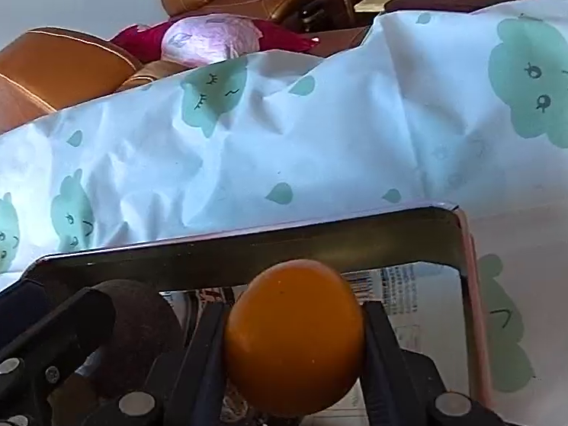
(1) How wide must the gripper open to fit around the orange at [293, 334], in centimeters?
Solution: Something like 3.1cm.
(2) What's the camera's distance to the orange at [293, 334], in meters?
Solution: The orange at [293, 334] sits about 0.099m away.
